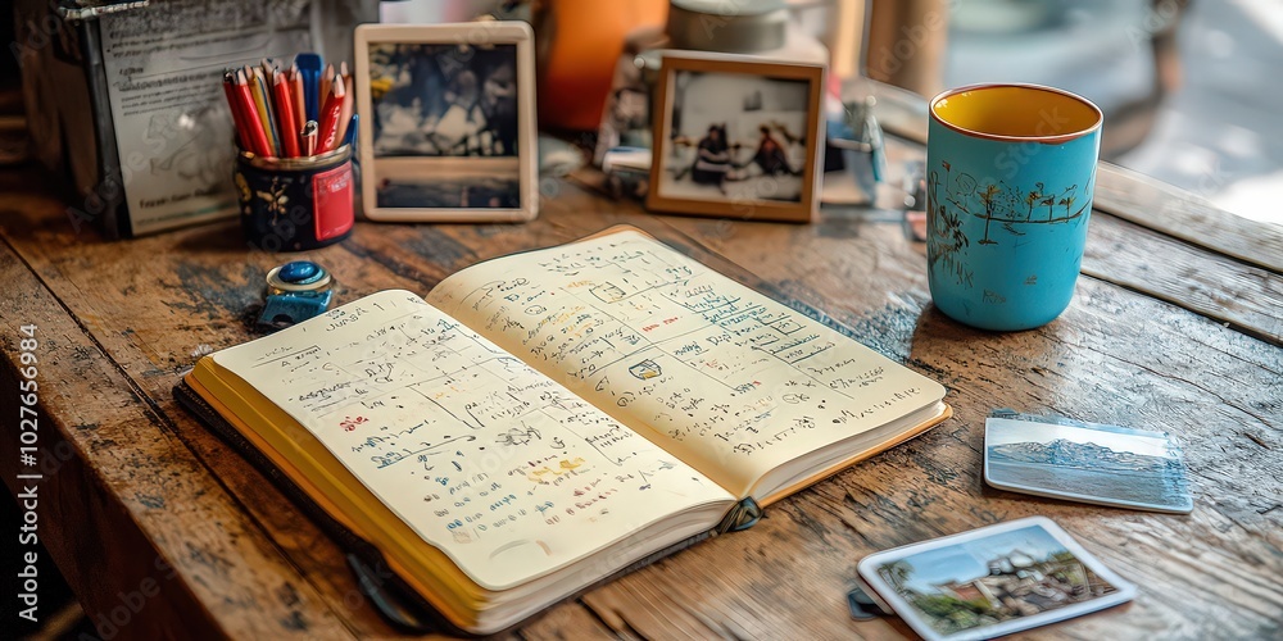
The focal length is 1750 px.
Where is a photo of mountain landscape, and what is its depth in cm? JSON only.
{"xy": [1087, 464], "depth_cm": 69.9}
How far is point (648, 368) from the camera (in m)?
0.727
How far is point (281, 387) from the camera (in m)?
0.702
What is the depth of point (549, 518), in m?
0.638
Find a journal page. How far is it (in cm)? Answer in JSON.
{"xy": [681, 354], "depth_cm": 73.9}
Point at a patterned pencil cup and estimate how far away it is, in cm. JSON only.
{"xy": [1009, 203], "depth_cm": 76.7}
